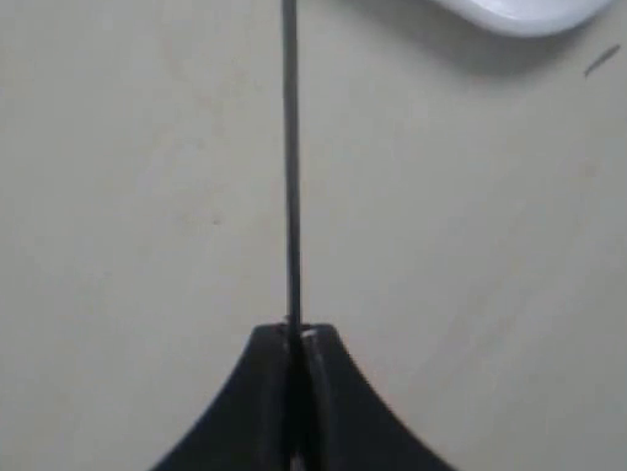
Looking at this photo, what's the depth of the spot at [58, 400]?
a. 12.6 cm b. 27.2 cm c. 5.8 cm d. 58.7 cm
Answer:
b
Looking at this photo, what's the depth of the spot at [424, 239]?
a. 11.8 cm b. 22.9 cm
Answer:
b
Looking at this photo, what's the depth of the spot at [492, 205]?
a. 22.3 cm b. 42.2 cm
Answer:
a
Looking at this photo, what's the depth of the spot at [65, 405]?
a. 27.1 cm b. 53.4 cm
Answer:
a
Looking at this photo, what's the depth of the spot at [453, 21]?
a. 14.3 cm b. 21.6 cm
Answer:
b
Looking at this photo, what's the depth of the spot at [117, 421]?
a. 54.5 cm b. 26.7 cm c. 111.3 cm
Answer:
b
